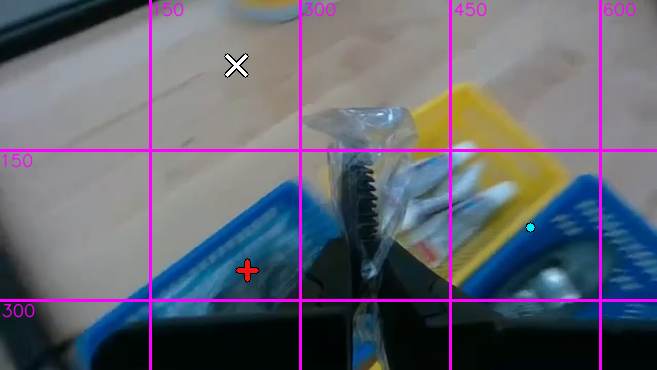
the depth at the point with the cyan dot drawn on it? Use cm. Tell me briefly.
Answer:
Roughly 22.9 cm from the viewpoint.
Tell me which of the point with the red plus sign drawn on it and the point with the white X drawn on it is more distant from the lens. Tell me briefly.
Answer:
That would be the point with the white X drawn on it.
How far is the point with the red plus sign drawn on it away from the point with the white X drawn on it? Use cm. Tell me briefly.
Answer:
roughly 21.3 cm
